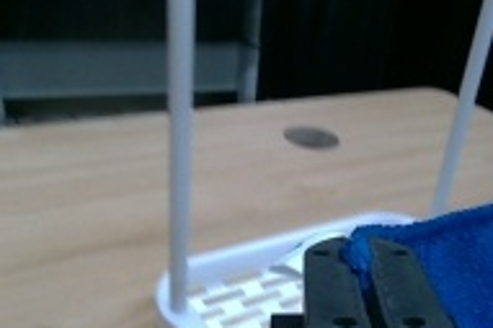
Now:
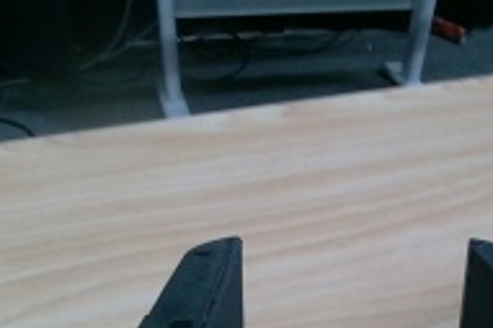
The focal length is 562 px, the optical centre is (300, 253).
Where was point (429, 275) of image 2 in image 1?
[101, 226]
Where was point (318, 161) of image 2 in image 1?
[37, 162]
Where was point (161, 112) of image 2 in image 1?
out of view
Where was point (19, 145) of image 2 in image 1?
out of view
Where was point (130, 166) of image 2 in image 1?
out of view
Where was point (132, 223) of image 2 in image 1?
out of view
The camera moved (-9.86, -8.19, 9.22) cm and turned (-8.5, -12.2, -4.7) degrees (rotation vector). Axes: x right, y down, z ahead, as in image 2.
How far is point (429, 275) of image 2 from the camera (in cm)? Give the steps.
Same point in image 1: (101, 226)
Lens distortion: small
Without the rotation = (101, 226) rotated by (8.5, 12.2, 4.7) degrees = (232, 133)
Disparity in x = 232 - 429 = -197 px
Pixels from centre = 232 - 300 = -68 px
Depth = (focal length × move right - pixels from centre × move ahead) / disparity = (562 × (-9.86) - (-68) × 9.22) / (-197) = (-5541.32 - (-626.96)) / (-197) = -4914.36 / (-197) = 24.9 cm
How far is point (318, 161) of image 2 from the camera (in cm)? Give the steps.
Same point in image 1: (37, 162)
Lens distortion: small
Without the rotation = (37, 162) rotated by (8.5, 12.2, 4.7) degrees = (176, 67)
Disparity in x = 176 - 318 = -142 px
Pixels from centre = 176 - 300 = -124 px
Depth = (focal length × move right - pixels from centre × move ahead) / disparity = (562 × (-9.86) - (-124) × 9.22) / (-142) = (-5541.32 - (-1143.28)) / (-142) = -4398.04 / (-142) = 31.0 cm
